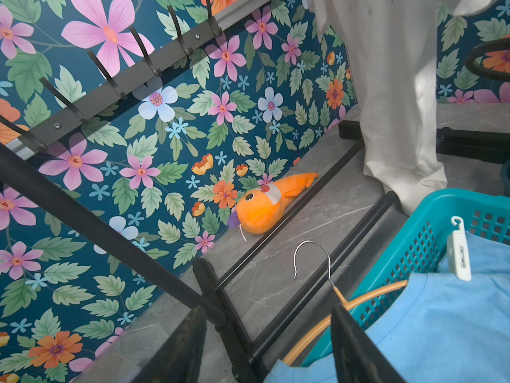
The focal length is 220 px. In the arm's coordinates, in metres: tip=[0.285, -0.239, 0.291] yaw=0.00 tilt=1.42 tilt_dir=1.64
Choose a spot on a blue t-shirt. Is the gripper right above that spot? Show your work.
Blue t-shirt: pixel (498, 328)
Going straight down, the gripper lands: below the picture
Error right in the picture ~ 0.147 m
Error up in the picture ~ 0.048 m
Picture right, in the arm's axes = (cos(yaw), sin(yaw)) = (cos(0.00), sin(0.00)) = (1.000, 0.000)
Picture up, in the arm's axes = (-sin(yaw), cos(yaw)) = (0.000, 1.000)
Move = error right * picture right + error up * picture up = 0.147 * (1.000, 0.000) + 0.048 * (0.000, 1.000) = (0.147, 0.048) m
Goal = tip + move = (0.285, -0.239) + (0.147, 0.048) = (0.432, -0.191) m
Distance to move = sqrt(0.147**2 + 0.048**2) = 0.155 m
Lined up (within 0.02 m)? 0.155 >= 0.02, so no
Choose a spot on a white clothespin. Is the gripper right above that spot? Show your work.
White clothespin: pixel (458, 255)
Going straight down, the gripper lands: below the picture
Error right in the picture ~ 0.152 m
Error up in the picture ~ 0.112 m
Picture right, in the arm's axes = (cos(yaw), sin(yaw)) = (cos(0.00), sin(0.00)) = (1.000, 0.000)
Picture up, in the arm's axes = (-sin(yaw), cos(yaw)) = (0.000, 1.000)
Move = error right * picture right + error up * picture up = 0.152 * (1.000, 0.000) + 0.112 * (0.000, 1.000) = (0.152, 0.112) m
Goal = tip + move = (0.285, -0.239) + (0.152, 0.112) = (0.437, -0.127) m
Distance to move = sqrt(0.152**2 + 0.112**2) = 0.189 m
Lined up (within 0.02 m)? 0.189 >= 0.02, so no
